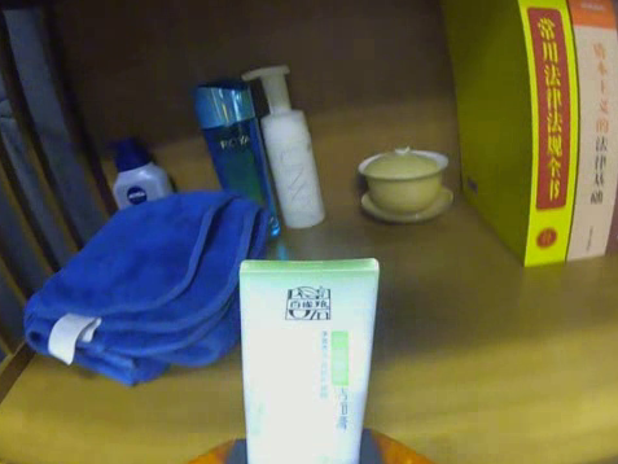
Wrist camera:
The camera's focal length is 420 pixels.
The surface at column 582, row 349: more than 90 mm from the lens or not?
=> Yes
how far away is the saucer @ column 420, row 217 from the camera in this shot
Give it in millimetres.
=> Looks like 374 mm.
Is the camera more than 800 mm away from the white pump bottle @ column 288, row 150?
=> No
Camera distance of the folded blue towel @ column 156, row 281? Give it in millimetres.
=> Close to 261 mm.
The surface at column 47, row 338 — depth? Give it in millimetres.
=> 263 mm or so.
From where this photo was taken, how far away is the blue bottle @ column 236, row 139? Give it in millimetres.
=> About 362 mm from the camera.
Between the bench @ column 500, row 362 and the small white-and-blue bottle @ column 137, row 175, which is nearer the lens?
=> The bench is closest.
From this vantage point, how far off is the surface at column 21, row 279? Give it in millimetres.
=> 300 mm.
